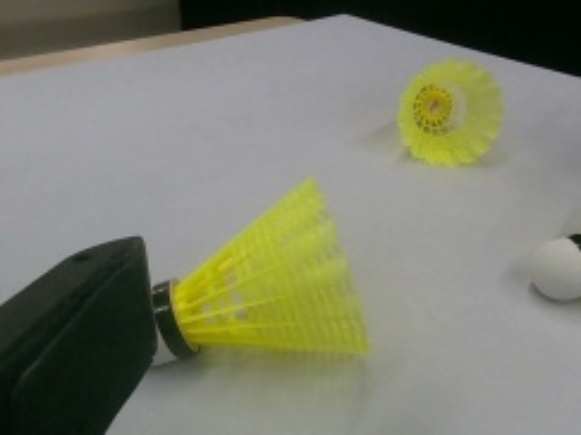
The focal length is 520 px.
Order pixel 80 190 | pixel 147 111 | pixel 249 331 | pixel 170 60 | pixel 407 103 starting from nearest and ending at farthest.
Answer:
pixel 249 331, pixel 80 190, pixel 407 103, pixel 147 111, pixel 170 60

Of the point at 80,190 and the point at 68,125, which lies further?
the point at 68,125

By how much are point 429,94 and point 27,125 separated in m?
0.251

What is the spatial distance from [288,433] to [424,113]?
24.1cm

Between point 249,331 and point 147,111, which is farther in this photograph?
point 147,111

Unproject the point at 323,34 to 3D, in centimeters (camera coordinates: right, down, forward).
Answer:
(3.7, -19.8, 56.1)

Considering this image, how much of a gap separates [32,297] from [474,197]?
0.849 ft

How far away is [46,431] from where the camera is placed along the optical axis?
0.064 meters

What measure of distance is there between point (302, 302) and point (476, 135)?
0.216 metres

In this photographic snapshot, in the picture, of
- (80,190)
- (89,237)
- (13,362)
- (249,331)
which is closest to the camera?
(13,362)

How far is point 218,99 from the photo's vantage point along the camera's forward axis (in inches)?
15.55

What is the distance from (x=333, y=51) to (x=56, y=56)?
0.859ft

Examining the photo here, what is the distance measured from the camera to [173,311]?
169mm

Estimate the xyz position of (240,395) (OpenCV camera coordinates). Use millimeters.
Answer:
(-16, 59, 174)

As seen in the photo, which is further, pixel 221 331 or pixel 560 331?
pixel 560 331

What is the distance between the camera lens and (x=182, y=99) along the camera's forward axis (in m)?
0.391

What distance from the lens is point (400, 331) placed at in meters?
0.199

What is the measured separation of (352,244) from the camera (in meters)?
0.246

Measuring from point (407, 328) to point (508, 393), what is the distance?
0.044 meters

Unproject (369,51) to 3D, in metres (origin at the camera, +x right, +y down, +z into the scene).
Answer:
(0.081, -0.168, 0.522)

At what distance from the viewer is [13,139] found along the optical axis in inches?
12.70

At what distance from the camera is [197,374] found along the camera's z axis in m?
0.181

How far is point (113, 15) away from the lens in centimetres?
133.6
